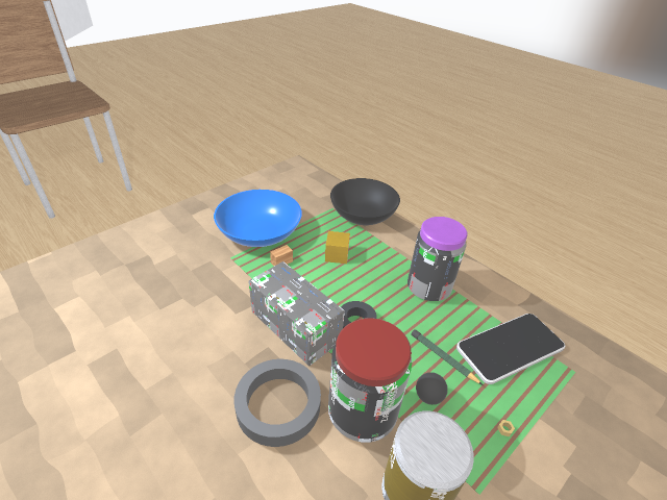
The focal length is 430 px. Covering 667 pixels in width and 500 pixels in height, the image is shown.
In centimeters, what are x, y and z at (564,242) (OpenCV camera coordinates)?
(113.3, -3.8, 212.2)

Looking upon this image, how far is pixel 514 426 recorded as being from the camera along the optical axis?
1.772 ft

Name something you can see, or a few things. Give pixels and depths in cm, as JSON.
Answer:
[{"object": "pencil", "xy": [445, 356], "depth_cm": 60.4}, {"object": "can", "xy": [427, 458], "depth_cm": 39.6}, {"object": "box", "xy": [296, 311], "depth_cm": 57.6}]

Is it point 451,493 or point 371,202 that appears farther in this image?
point 371,202

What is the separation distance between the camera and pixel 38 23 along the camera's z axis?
1982mm

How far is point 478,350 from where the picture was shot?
24.26 inches

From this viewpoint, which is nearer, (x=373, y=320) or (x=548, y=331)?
(x=373, y=320)

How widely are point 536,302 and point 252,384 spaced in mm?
469

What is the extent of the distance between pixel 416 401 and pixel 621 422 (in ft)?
0.859

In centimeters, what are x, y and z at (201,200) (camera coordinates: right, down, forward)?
(-26.9, -10.1, 88.1)

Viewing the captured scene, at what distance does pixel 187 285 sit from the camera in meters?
0.698

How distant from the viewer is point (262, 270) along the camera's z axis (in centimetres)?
73.3

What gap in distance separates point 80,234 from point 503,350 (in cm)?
198.2

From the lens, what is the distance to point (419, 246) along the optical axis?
0.646 m

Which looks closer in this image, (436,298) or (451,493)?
(451,493)

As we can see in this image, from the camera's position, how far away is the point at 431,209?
2.280 m

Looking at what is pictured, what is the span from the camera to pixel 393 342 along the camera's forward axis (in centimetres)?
46.6

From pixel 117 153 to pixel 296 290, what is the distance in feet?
6.289
